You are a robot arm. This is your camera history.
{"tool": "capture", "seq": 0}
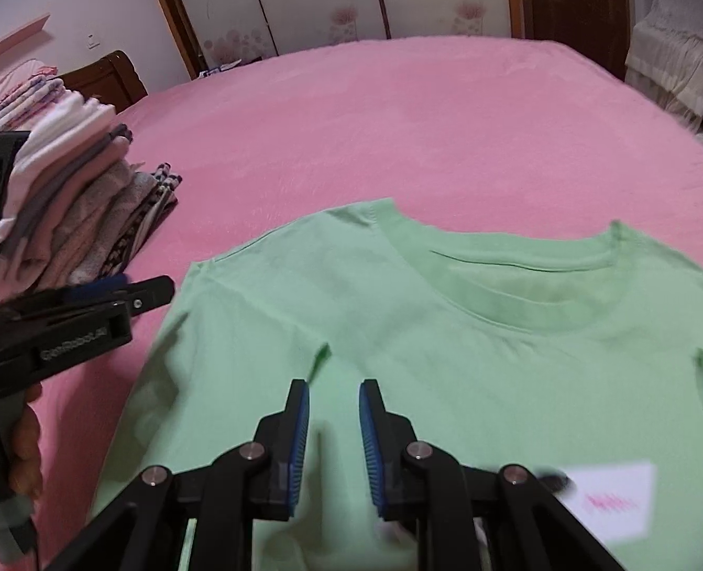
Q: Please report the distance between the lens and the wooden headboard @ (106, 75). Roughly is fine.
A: It's 1013 millimeters away.
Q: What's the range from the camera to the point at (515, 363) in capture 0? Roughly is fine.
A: It's roughly 140 millimeters from the lens.
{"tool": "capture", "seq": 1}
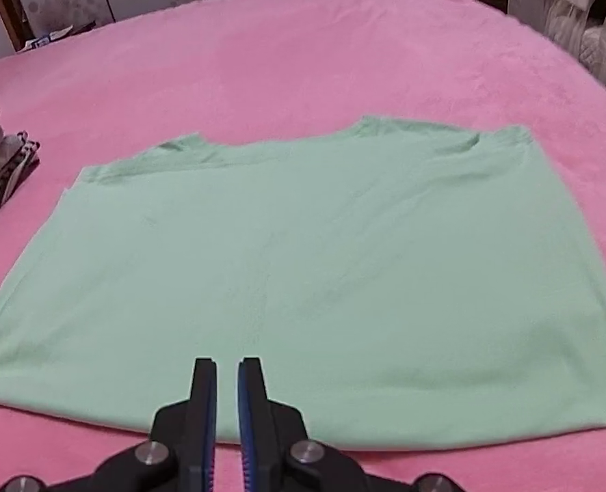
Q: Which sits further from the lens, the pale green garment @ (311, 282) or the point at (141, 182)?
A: The point at (141, 182) is further away.
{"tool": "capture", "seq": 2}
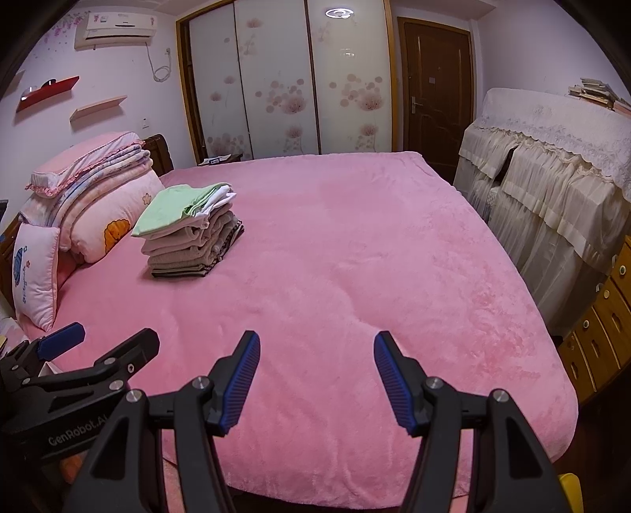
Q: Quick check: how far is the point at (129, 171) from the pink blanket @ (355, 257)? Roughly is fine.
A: The distance is about 1118 millimeters.
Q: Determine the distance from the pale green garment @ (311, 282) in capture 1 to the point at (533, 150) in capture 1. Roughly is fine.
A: Just about 245 millimeters.
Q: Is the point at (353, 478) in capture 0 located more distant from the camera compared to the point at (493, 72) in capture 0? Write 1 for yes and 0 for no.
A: 0
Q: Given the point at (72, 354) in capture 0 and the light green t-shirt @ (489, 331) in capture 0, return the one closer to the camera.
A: Should be the point at (72, 354) in capture 0.
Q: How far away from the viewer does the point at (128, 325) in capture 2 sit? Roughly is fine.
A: 451 millimeters from the camera.
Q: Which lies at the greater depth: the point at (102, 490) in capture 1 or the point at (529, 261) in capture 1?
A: The point at (529, 261) in capture 1 is farther.
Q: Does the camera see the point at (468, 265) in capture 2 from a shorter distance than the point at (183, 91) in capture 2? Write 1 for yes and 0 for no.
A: 1
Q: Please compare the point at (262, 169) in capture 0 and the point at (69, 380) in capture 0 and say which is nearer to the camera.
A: It's the point at (69, 380) in capture 0.
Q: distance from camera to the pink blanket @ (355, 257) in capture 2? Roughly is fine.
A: Depth: 576 millimeters.
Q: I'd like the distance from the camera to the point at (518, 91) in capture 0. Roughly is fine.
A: The point at (518, 91) in capture 0 sits about 377 millimeters away.
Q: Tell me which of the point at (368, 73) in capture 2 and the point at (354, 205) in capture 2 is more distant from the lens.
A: The point at (368, 73) in capture 2 lies farther out.
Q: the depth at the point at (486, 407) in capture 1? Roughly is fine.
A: 193 millimeters or so.
